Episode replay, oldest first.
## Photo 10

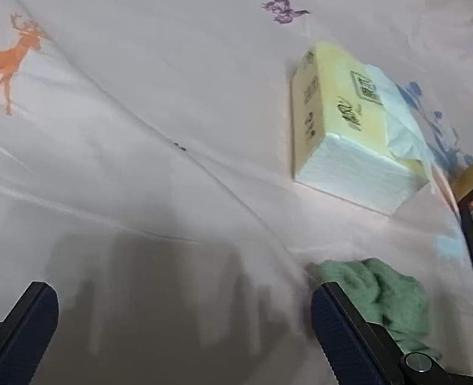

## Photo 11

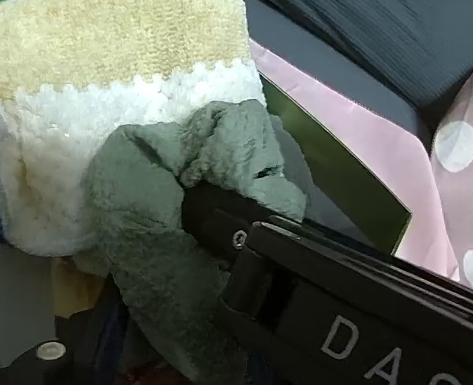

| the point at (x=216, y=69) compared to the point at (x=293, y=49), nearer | the point at (x=216, y=69) |
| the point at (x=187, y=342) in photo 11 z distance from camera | 9.2 cm |
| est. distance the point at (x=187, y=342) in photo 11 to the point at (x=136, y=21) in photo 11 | 11.3 cm |
